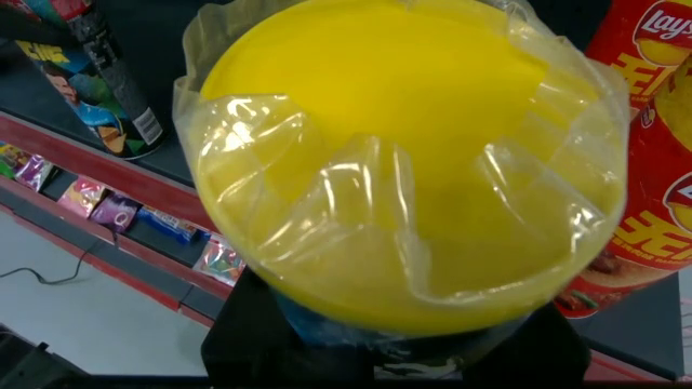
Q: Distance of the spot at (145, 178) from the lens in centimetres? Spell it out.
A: Thirty-eight centimetres
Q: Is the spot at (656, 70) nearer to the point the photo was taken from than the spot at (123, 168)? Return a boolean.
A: True
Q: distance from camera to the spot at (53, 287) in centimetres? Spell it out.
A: One hundred twenty-six centimetres
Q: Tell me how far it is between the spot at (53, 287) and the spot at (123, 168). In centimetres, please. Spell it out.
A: One hundred twenty-four centimetres
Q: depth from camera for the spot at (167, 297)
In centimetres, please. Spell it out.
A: One hundred sixteen centimetres
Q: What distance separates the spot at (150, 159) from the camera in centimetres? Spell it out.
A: Thirty-eight centimetres
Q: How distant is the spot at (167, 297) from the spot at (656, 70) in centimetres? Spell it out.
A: One hundred twenty-nine centimetres
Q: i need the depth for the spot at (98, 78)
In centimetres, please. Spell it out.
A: Thirty centimetres
